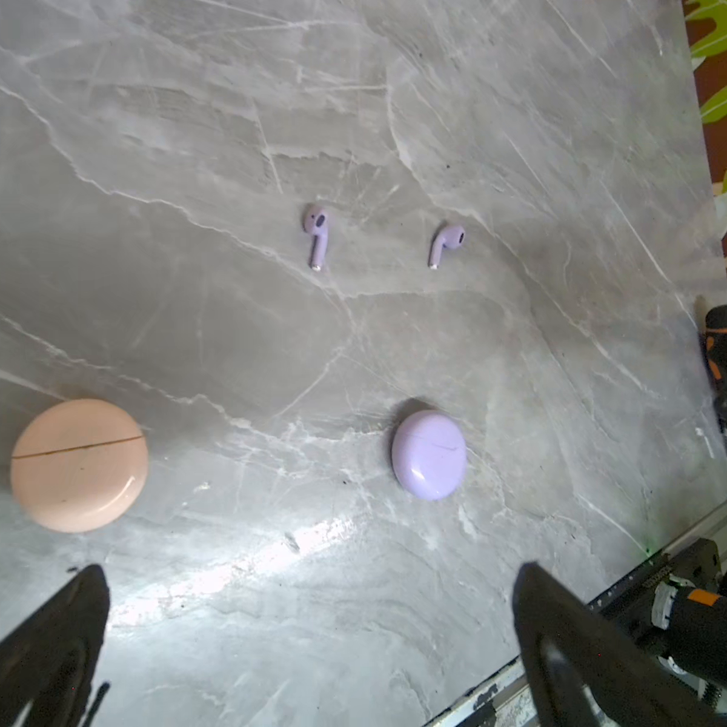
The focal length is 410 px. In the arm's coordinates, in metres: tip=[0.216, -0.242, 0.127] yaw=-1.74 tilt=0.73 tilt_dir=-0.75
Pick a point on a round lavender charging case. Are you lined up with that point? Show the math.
Round lavender charging case: at (429, 452)
Spot straight below the gripper: (200, 498)
Offset right in the picture ≈ 0.127 m
Offset up in the picture ≈ 0.017 m
Picture right, in the arm's axes = (cos(yaw), sin(yaw)) = (cos(-1.74), sin(-1.74)) = (-0.168, -0.986)
Picture up, in the arm's axes = (-sin(yaw), cos(yaw)) = (0.986, -0.168)
Move = offset right · picture right + offset up · picture up = 0.127 · (-0.168, -0.986) + 0.017 · (0.986, -0.168) = (-0.005, -0.128) m
Goal = tip + move = (0.216, -0.242) + (-0.005, -0.128) = (0.211, -0.370) m
Distance to move = √((-0.005)² + (-0.128)²) = 0.128 m
Lined up (within 0.02 m)? 0.128 ≥ 0.02, so no
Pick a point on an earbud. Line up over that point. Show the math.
Earbud: at (450, 238)
Spot straight below the gripper: (200, 498)
Offset right in the picture ≈ 0.156 m
Offset up in the picture ≈ 0.146 m
Picture right, in the arm's axes = (cos(yaw), sin(yaw)) = (cos(-1.74), sin(-1.74)) = (-0.168, -0.986)
Picture up, in the arm's axes = (-sin(yaw), cos(yaw)) = (0.986, -0.168)
Move = offset right · picture right + offset up · picture up = 0.156 · (-0.168, -0.986) + 0.146 · (0.986, -0.168) = (0.118, -0.178) m
Goal = tip + move = (0.216, -0.242) + (0.118, -0.178) = (0.334, -0.420) m
Distance to move = √(0.118² + (-0.178)²) = 0.214 m
Lined up to begin with (within 0.02 m)? 0.214 ≥ 0.02, so no
